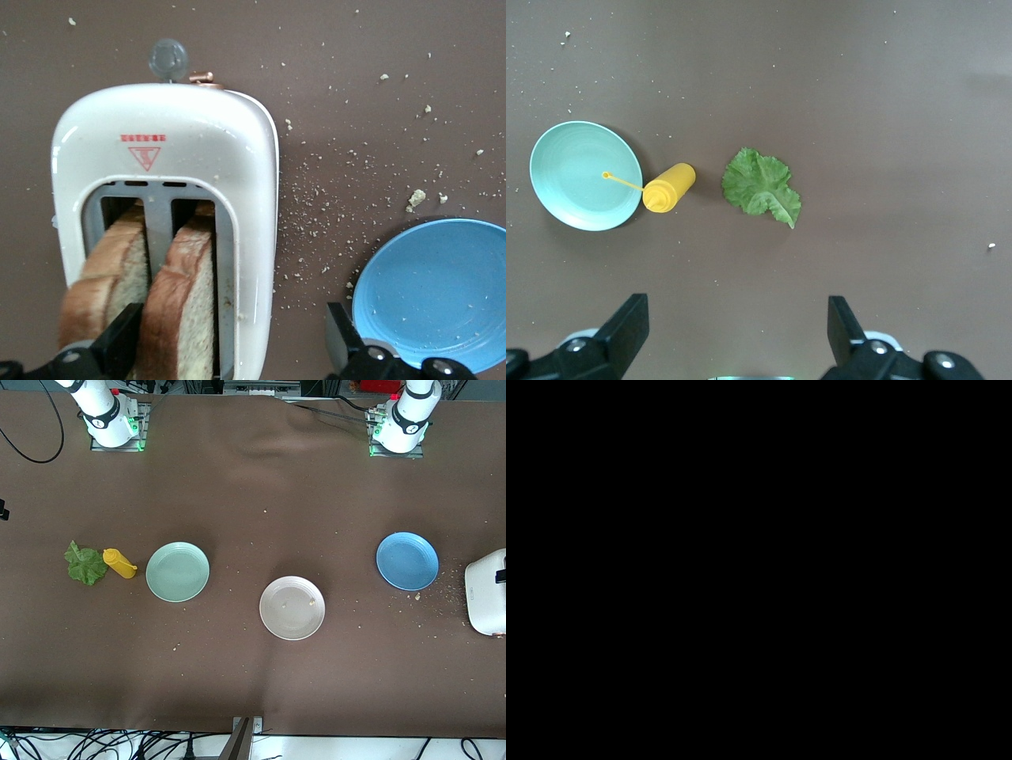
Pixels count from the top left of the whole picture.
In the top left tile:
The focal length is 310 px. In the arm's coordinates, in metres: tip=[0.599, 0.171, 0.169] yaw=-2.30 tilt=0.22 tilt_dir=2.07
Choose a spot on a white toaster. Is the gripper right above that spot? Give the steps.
White toaster: at (170, 151)
Spot straight below the gripper: (239, 291)
Gap right in the image ≈ -0.034 m
Gap up in the image ≈ 0.082 m
Image right, in the arm's axes = (cos(yaw), sin(yaw)) = (cos(-2.30), sin(-2.30)) = (-0.666, -0.746)
Image up, in the arm's axes = (-sin(yaw), cos(yaw)) = (0.746, -0.666)
Move = gap right × image right + gap up × image up = -0.034 × (-0.666, -0.746) + 0.082 × (0.746, -0.666) = (0.084, -0.029) m
Goal = tip + move = (0.599, 0.171) + (0.084, -0.029) = (0.683, 0.142) m
Length of the move = √(0.084² + (-0.029)²) = 0.089 m
Lined up (within 0.02 m)? 0.089 ≥ 0.02, so no
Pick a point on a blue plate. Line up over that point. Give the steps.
Blue plate: at (439, 294)
Spot straight below the gripper: (239, 291)
Gap right in the image ≈ 0.205 m
Gap up in the image ≈ -0.108 m
Image right, in the arm's axes = (cos(yaw), sin(yaw)) = (cos(-2.30), sin(-2.30)) = (-0.666, -0.746)
Image up, in the arm's axes = (-sin(yaw), cos(yaw)) = (0.746, -0.666)
Move = gap right × image right + gap up × image up = 0.205 × (-0.666, -0.746) + (-0.108) × (0.746, -0.666) = (-0.217, -0.081) m
Goal = tip + move = (0.599, 0.171) + (-0.217, -0.081) = (0.382, 0.090) m
Length of the move = √((-0.217)² + (-0.081)²) = 0.232 m
Lined up already (within 0.02 m)? 0.232 ≥ 0.02, so no
